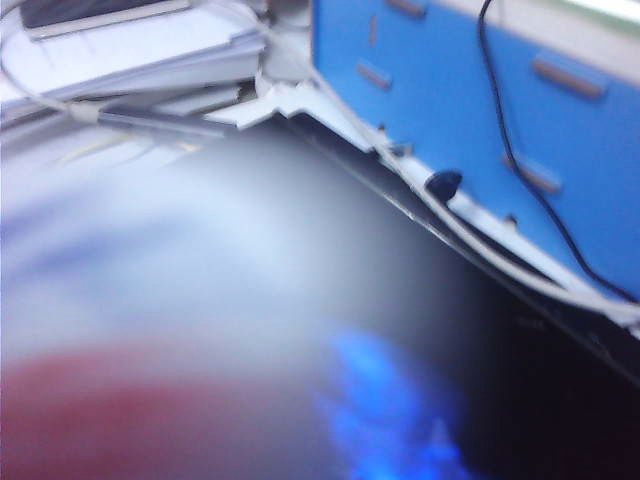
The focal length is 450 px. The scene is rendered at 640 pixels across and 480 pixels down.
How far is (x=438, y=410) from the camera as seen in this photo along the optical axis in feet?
0.648

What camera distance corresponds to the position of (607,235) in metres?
0.246

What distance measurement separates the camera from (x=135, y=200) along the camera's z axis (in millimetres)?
295

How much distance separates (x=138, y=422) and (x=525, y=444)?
163 millimetres

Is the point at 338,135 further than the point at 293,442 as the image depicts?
Yes

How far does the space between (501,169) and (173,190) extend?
0.697 ft

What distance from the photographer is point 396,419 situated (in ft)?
0.640

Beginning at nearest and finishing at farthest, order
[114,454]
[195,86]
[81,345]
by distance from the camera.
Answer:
[114,454], [81,345], [195,86]

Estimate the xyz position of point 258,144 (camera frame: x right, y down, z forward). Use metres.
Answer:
(-0.049, -0.069, 0.334)

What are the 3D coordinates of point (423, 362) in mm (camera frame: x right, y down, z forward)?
(46, 58, 213)

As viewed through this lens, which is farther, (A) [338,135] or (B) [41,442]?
(A) [338,135]

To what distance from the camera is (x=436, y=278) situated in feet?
0.809

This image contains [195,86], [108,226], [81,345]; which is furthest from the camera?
[195,86]

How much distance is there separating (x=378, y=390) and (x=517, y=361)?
67mm

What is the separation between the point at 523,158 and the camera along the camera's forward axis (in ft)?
0.892

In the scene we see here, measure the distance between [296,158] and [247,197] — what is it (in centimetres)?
5.0

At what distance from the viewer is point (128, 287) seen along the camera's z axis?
0.247 meters

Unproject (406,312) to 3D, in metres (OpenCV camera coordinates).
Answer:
(0.041, 0.038, 0.232)

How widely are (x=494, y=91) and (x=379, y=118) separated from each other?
0.121 metres

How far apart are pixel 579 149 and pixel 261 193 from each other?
18.5cm

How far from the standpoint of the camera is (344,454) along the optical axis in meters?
0.186

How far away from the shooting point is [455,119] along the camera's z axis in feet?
1.003

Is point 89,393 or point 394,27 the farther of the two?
point 394,27
